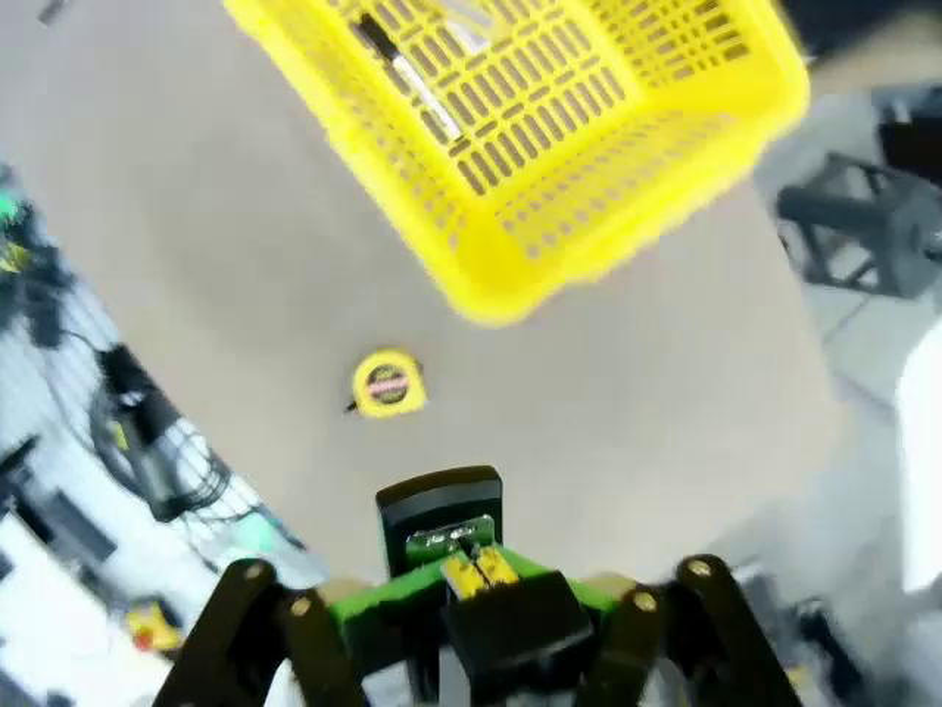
Width-wise, the round yellow tape measure at (x=387, y=376) comes in at 0.06 m.
The estimated depth of the yellow basket at (x=607, y=117) from the camera is 0.42 m.
The z-distance from the camera to the round yellow tape measure at (x=387, y=376) is 0.47 m.
